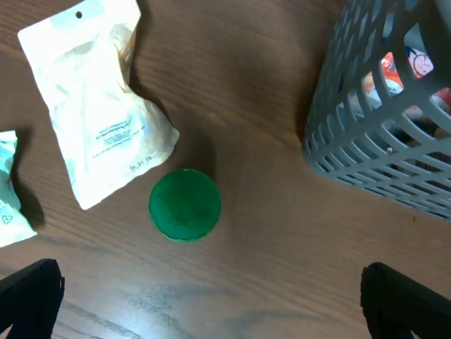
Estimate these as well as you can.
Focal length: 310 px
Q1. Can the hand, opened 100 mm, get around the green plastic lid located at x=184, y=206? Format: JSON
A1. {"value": true}

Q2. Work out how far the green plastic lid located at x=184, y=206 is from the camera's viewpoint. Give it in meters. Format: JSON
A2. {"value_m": 0.27}

